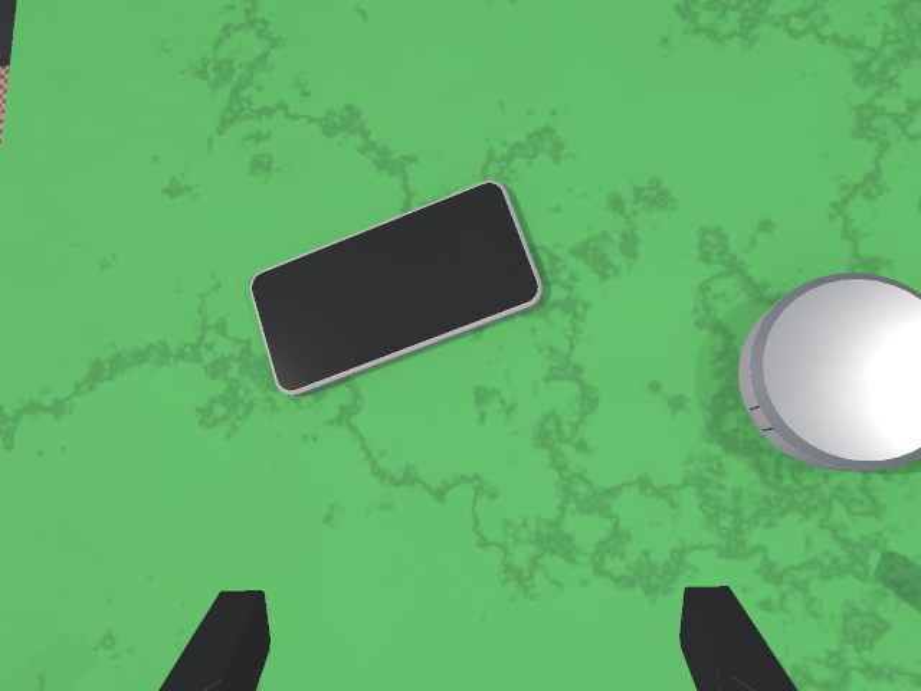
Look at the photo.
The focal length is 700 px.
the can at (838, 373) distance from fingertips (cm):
24.7
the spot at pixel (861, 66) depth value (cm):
34.9
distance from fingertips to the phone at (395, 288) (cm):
27.1
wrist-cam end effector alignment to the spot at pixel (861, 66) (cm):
right by 19.5, up by 9.0
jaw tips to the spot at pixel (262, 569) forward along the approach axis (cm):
21.6
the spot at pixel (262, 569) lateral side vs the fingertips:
left
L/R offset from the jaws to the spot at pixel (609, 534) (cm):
right by 6.7
